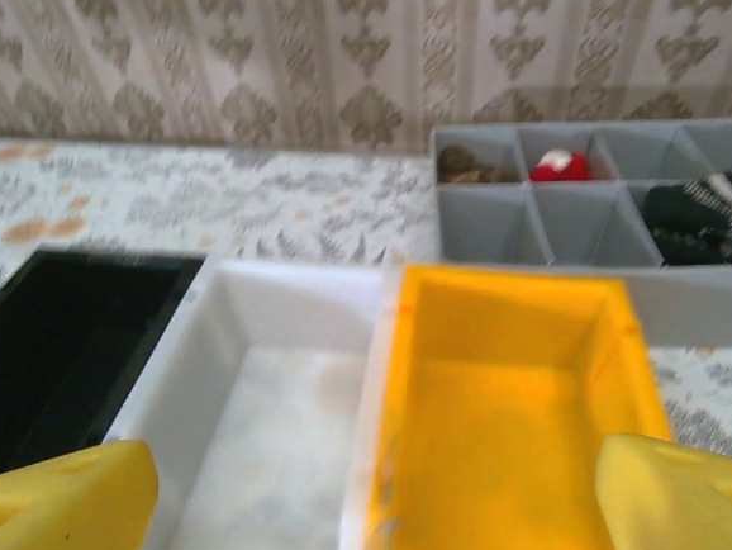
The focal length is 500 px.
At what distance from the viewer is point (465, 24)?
443 mm

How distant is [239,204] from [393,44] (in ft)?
0.694

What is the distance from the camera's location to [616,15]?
413mm

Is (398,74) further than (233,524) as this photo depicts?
Yes

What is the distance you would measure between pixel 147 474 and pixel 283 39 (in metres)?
0.482

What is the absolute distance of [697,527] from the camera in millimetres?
67

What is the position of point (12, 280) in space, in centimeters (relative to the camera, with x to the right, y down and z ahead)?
(-21.8, 0.4, 30.3)

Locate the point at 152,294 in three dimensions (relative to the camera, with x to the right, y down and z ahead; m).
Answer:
(-0.142, 0.013, 0.330)

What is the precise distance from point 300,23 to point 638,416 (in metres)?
0.439

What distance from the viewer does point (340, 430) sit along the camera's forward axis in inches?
11.77

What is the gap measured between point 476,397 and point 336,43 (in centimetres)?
36.1

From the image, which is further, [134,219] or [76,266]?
[134,219]

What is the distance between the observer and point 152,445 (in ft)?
0.785

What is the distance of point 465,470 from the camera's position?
274mm

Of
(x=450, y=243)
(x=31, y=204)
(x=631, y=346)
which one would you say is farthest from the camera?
(x=31, y=204)

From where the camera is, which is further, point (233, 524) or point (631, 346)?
point (233, 524)

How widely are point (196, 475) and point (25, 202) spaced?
15.16 inches

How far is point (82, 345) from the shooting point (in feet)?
1.150

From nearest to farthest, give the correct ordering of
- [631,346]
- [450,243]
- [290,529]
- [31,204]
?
[631,346] → [290,529] → [450,243] → [31,204]

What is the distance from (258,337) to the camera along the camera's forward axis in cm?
34.0

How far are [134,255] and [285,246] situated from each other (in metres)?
0.136

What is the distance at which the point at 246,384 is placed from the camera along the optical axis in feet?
1.070

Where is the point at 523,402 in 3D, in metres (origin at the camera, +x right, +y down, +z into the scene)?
(0.096, 0.077, 0.300)
